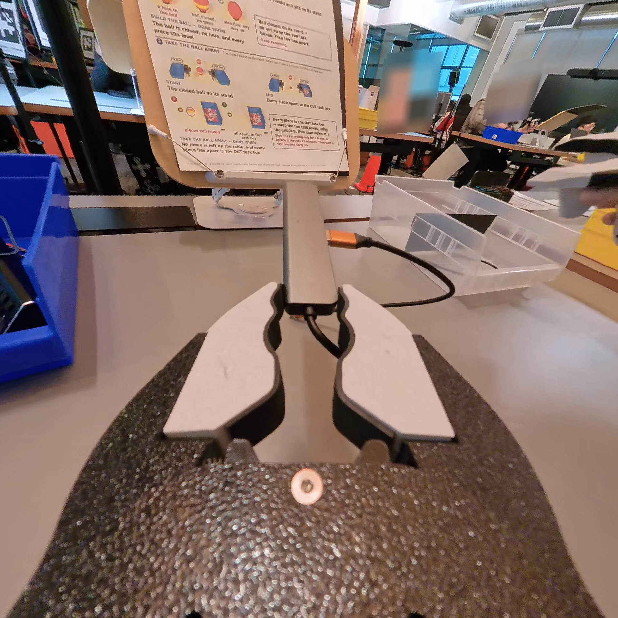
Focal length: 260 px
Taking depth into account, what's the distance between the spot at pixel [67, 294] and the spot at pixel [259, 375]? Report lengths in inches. 10.9 inches
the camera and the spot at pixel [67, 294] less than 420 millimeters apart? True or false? true
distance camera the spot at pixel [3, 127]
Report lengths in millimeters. 1299 millimeters
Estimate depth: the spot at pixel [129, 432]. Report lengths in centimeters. 6.2 centimeters
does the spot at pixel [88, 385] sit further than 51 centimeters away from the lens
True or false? false
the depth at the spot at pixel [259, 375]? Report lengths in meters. 0.076 meters
